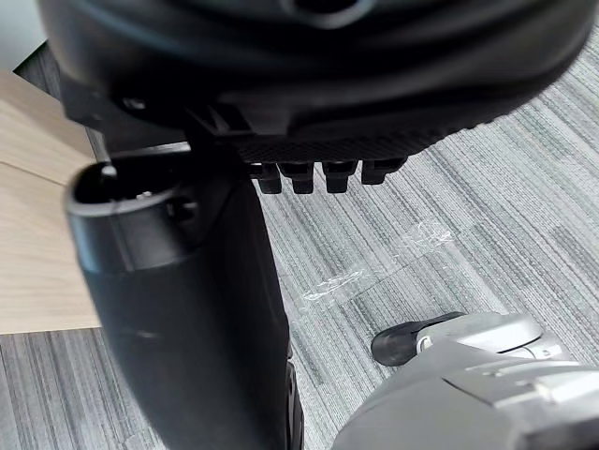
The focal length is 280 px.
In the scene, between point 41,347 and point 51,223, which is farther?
point 41,347

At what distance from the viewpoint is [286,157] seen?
0.070 metres

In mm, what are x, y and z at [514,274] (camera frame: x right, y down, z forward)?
(382, 82, 516)

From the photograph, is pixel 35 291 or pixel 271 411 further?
pixel 35 291

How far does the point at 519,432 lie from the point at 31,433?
3.743ft

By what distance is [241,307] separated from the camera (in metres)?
0.059

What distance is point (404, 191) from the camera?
1.971 ft

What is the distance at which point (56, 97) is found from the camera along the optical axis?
3.132 ft

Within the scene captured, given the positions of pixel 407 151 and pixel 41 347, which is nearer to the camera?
pixel 407 151

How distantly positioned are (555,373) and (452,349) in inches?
2.90

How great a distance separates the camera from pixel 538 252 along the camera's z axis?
0.512 meters

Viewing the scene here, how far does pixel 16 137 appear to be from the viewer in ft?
2.091

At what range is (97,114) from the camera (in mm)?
48

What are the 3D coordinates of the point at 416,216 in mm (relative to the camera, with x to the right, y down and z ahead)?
(229, -27, 585)

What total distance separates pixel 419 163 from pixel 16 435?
1282 millimetres

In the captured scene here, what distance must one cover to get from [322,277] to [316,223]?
12.1cm

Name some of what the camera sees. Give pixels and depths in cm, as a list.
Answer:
- wooden panel (38, 244): 51.1 cm

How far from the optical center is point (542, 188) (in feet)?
1.747
